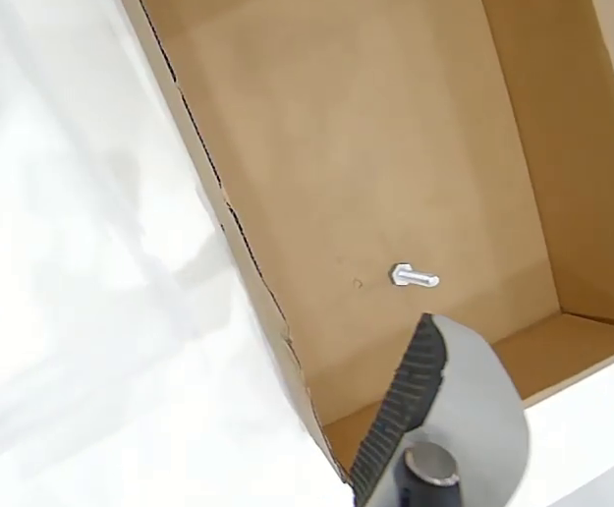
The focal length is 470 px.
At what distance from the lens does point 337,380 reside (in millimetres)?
332

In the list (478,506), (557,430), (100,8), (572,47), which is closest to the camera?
(478,506)

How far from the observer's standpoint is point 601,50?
29.2 cm

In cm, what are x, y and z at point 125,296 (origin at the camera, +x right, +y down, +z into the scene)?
(-11.7, 2.5, 28.6)

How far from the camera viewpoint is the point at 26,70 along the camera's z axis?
0.256 meters

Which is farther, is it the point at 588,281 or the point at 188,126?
the point at 588,281

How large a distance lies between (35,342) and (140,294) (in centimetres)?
7.5

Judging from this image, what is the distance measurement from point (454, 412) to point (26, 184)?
26.7 centimetres

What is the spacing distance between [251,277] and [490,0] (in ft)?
0.736

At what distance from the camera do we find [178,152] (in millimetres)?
287

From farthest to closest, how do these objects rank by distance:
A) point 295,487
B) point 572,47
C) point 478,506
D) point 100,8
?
1. point 295,487
2. point 572,47
3. point 100,8
4. point 478,506

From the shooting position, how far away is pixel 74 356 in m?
0.278

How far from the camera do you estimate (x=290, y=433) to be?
1.086 ft

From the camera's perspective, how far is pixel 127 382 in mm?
291

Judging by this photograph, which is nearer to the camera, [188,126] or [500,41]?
[188,126]

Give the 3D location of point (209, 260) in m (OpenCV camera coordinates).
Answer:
(-0.065, 0.004, 0.301)

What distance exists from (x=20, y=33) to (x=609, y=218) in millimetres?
362

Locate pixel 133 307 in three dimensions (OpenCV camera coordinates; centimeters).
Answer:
(-11.3, 3.2, 28.8)

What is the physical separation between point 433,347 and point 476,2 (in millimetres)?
296

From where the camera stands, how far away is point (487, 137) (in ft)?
1.144

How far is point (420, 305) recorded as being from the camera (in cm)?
34.6

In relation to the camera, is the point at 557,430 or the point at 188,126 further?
the point at 557,430

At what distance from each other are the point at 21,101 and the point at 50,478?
244mm
